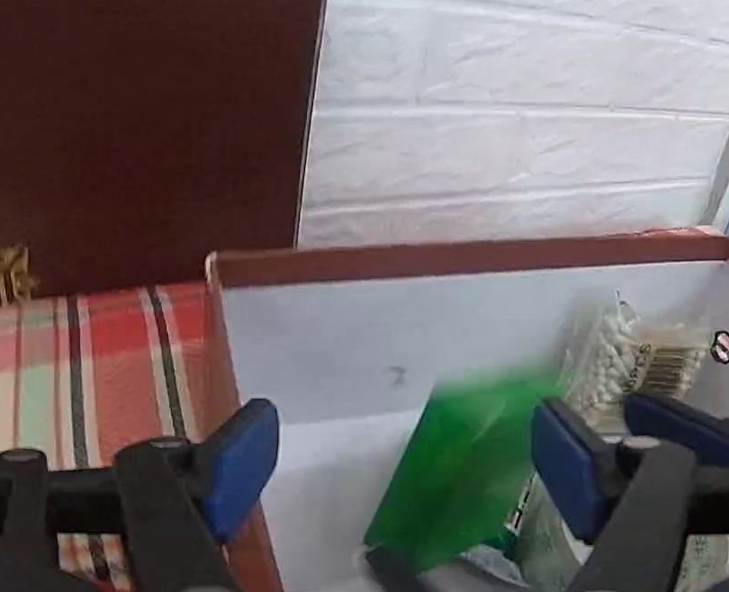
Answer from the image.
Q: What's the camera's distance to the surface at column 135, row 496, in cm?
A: 8.4 cm.
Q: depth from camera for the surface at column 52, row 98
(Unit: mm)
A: 311 mm.
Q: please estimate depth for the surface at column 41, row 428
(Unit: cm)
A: 29.4 cm.
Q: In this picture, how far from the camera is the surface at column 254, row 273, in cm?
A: 25.0 cm.
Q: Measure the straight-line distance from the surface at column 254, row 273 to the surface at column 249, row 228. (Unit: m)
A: 0.165 m.
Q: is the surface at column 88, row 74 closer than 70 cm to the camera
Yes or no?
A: Yes.
